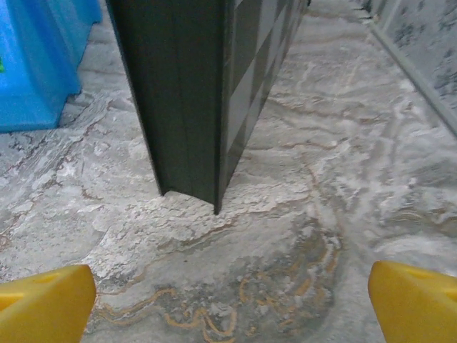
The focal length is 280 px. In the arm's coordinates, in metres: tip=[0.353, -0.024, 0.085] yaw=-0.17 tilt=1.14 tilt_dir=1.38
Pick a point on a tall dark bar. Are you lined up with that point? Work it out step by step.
Tall dark bar: pixel (203, 60)
Spot straight below the gripper: (228, 322)
Offset right in the picture ~ -0.010 m
Offset up in the picture ~ 0.065 m
Picture right, in the arm's axes = (cos(yaw), sin(yaw)) = (cos(-0.17), sin(-0.17)) = (0.986, -0.169)
Picture up, in the arm's axes = (-sin(yaw), cos(yaw)) = (0.169, 0.986)
Move = offset right * picture right + offset up * picture up = -0.010 * (0.986, -0.169) + 0.065 * (0.169, 0.986) = (0.001, 0.066) m
New position = tip + move = (0.353, -0.024) + (0.001, 0.066) = (0.354, 0.042) m
Distance to move = sqrt(0.001**2 + 0.066**2) = 0.066 m
Lined up (within 0.02 m)? 0.066 >= 0.02, so no
